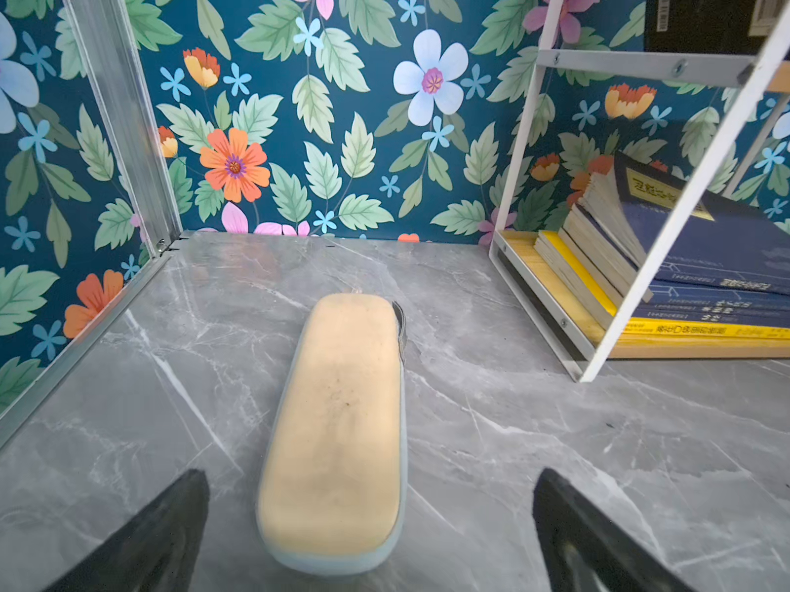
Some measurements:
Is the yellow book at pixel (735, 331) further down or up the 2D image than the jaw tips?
In the 2D image, the yellow book at pixel (735, 331) appears further up.
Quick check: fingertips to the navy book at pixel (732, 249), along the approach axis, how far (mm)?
Close to 202mm.
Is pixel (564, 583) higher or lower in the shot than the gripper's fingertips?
Pixel (564, 583) is lower in the shot.
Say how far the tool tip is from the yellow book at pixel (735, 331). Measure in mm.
Distance is 344mm.
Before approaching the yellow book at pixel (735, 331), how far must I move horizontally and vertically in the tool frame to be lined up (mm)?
The gripper should go 298mm to the right and 54mm down.
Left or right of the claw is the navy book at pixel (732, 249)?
The answer is right.
